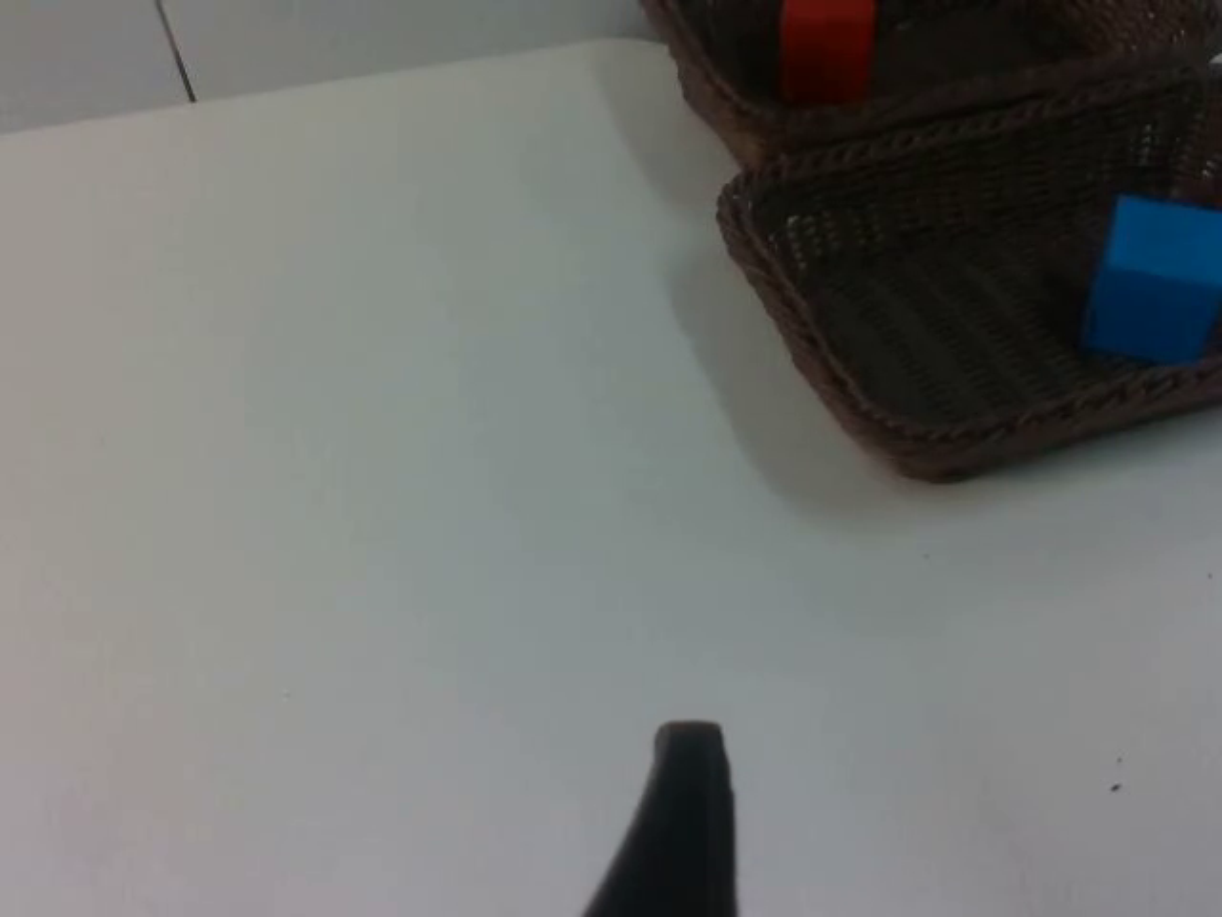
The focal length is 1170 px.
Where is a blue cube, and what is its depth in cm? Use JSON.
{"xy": [1156, 297], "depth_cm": 50.6}
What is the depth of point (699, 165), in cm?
66.7
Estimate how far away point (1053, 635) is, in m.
0.460
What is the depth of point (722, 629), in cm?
46.7
